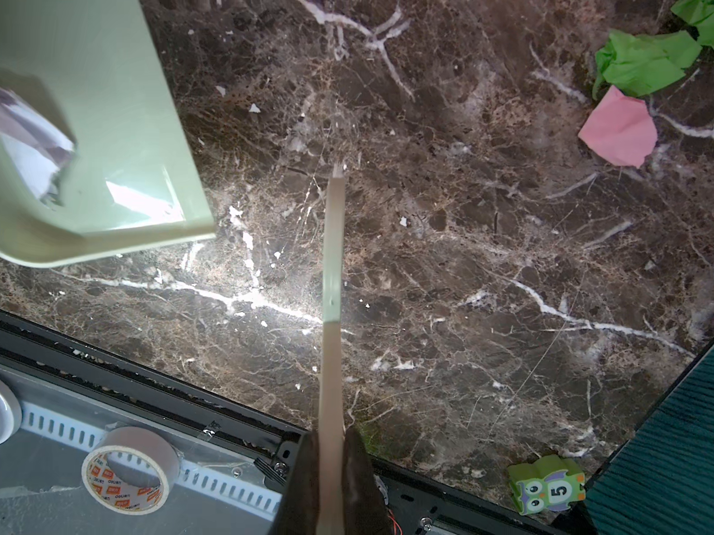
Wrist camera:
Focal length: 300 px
Query: Could you estimate how far the spot at <526, 400> is from the camera? I need it in centimetres. A rough figure will do. Number only.
Result: 32
Query: Could you estimate how far the spot at <424, 124> is from the camera? I need it in centimetres. A rough figure will do. Number only.
Result: 25
Query: Could you estimate how far the spot at <603, 322> is from the camera? I need it in centimetres. A rough figure will do. Number only.
Result: 31
Query: Could you estimate how far the spot at <180, 504> is from the camera? I need it in centimetres. A rough figure will do. Number only.
Result: 33
Query: Could you estimate how far the spot at <193, 427> is from the camera? I need it in centimetres. A rough figure will do. Number only.
Result: 31
